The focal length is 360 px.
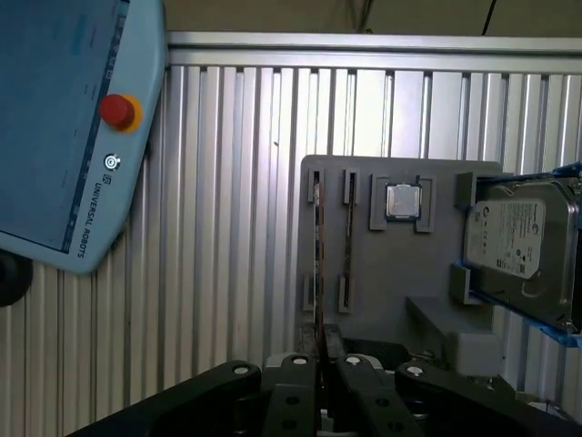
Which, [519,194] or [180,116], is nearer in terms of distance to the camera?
[519,194]

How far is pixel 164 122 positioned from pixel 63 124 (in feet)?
0.322

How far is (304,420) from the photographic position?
0.082 m

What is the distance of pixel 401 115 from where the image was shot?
14.70 inches

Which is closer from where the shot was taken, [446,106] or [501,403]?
[501,403]

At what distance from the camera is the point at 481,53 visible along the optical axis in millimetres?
369

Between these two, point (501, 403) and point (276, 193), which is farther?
point (276, 193)

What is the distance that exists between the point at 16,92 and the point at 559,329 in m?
0.521

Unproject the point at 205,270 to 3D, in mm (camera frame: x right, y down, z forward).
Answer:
(-93, 53, 393)

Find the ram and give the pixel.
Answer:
(318, 264)

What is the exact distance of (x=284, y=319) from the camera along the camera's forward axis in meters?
0.391

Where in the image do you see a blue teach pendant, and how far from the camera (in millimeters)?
[74,137], 360 millimeters

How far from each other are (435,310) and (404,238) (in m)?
0.080

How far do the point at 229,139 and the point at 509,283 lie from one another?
29.5cm

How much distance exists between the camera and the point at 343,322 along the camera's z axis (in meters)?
0.381

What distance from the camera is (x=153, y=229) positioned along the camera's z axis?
1.292 feet

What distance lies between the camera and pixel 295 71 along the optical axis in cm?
38.0

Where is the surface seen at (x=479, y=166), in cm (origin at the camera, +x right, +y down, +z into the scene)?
(19.3, -5.8, 36.7)

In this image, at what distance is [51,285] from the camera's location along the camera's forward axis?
1.330ft
